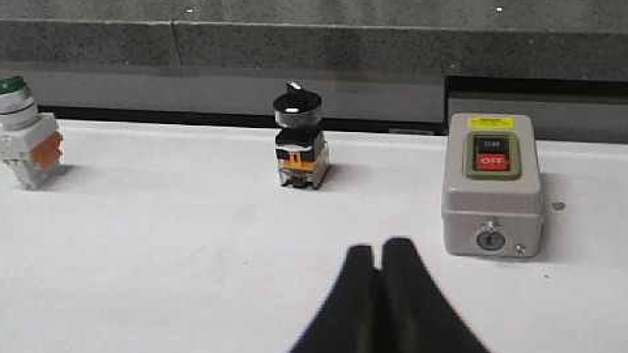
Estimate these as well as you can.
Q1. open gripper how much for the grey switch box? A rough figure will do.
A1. 56 mm

